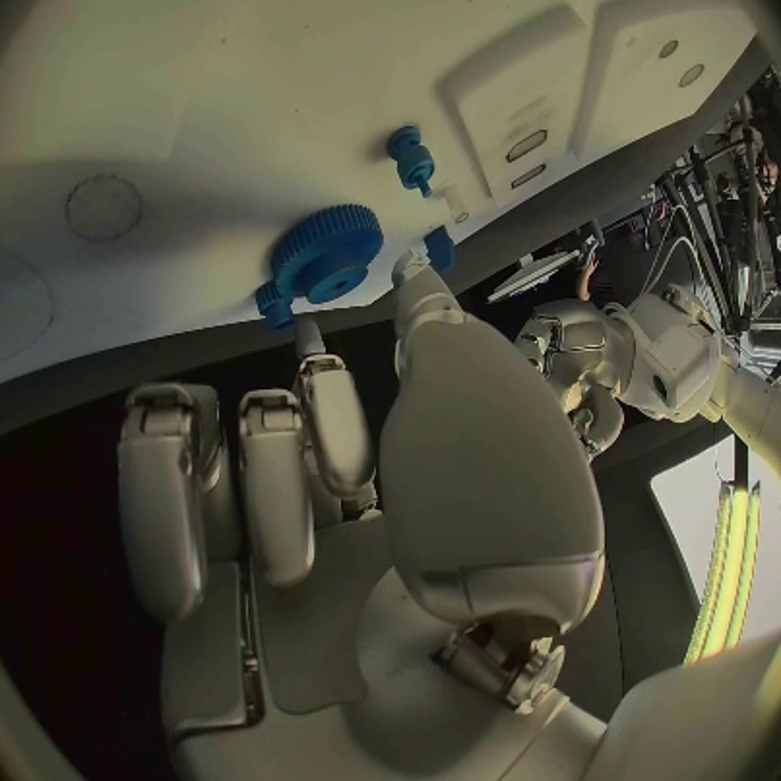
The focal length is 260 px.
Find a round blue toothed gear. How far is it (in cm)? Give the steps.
Pixel: (326, 254)
Opposite edges: (274, 281), (379, 229)
Size in pixels = sqrt((379 - 274)^2 + (281 - 229)^2) = 117 px
True size: about 5.5 cm
Distance = focal length * true size / size in pixels = 260 * 5.5 / 117 = 12.2 cm
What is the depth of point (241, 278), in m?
0.118
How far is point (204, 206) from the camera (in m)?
0.068
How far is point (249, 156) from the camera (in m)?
0.062
